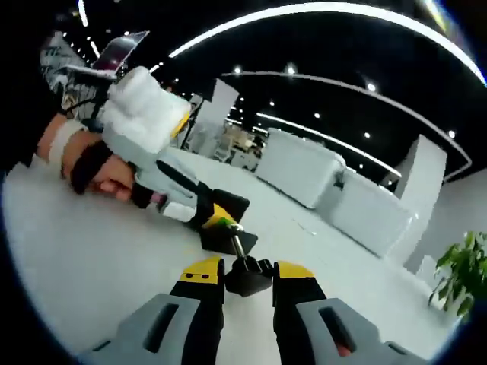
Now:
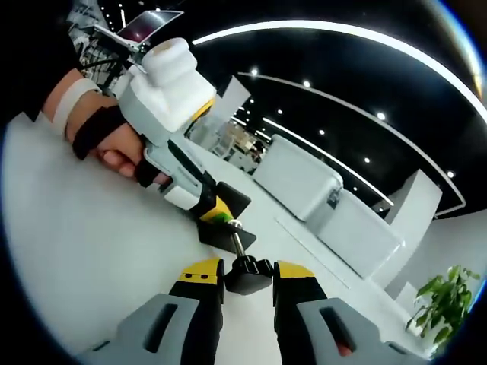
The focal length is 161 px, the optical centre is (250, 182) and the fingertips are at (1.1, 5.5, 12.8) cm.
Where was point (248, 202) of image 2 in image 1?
[247, 203]
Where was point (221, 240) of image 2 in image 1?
[222, 245]
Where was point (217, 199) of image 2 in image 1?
[214, 206]
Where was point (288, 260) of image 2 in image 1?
[289, 259]
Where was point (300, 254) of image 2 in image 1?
[310, 244]
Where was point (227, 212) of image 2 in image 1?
[226, 217]
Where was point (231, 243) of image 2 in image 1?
[232, 246]
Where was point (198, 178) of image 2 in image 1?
[193, 190]
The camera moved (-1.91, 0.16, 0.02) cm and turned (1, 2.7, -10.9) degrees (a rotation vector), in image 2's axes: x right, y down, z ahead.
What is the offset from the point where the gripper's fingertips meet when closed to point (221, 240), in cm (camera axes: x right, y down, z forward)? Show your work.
Same point in image 1: (222, 245)
Lens distortion: small
With the camera's turn undone = (222, 245) rotated by (-1, -2.7, 10.9) degrees = (202, 242)
Disparity in x = 202 − 221 = -19 px
Pixels from centre = 202 − 250 = -48 px
Depth = (focal length × move right − pixels from centre × move ahead) / disparity = (161 × (-1.91) − (-48) × 0.02) / (-19) = (-307.51 − (-0.96)) / (-19) = -306.55 / (-19) = 16.1 cm
Right of the camera ≈ -3.1 cm
Down from the camera ≈ 6.2 cm
From the fingertips = (right, down, depth) − fingertips = (-3.1, 6.2, 16.1) − (1.1, 5.5, 12.8) = (-4.2, 0.7, 3.3) cm
Is that point where the fingertips would close? no
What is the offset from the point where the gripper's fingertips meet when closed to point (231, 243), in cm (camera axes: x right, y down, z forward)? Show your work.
Same point in image 1: (232, 246)
Lens distortion: small
With the camera's turn undone = (232, 246) rotated by (-1, -2.7, 10.9) degrees = (212, 244)
Disparity in x = 212 − 231 = -19 px
Pixels from centre = 212 − 250 = -38 px
Depth = (focal length × move right − pixels from centre × move ahead) / disparity = (161 × (-1.91) − (-38) × 0.02) / (-19) = (-307.51 − (-0.76)) / (-19) = -306.75 / (-19) = 16.1 cm
Right of the camera ≈ -2.0 cm
Down from the camera ≈ 6.5 cm
From the fingertips = (right, down, depth) − fingertips = (-2.0, 6.5, 16.1) − (1.1, 5.5, 12.8) = (-3.1, 1.0, 3.3) cm
Is that point where the fingertips would close? no
